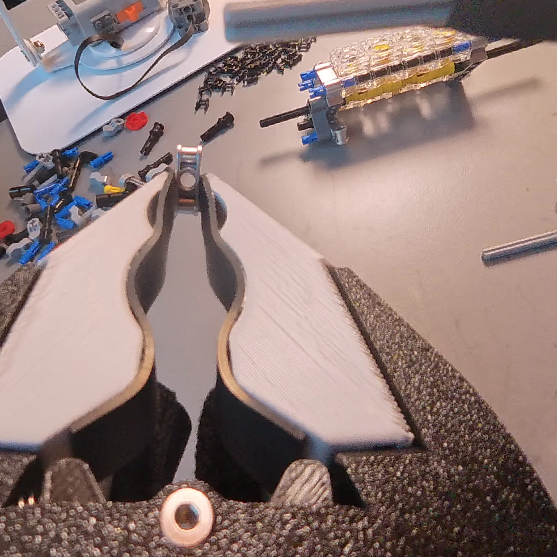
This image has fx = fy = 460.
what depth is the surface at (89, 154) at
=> roughly 280 mm
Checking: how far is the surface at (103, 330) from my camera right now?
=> roughly 78 mm
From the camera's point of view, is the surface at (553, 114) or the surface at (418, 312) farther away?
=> the surface at (553, 114)
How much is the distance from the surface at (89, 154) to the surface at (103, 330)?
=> roughly 242 mm
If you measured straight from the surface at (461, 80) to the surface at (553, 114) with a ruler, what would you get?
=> roughly 49 mm
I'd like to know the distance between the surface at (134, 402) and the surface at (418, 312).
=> roughly 165 mm
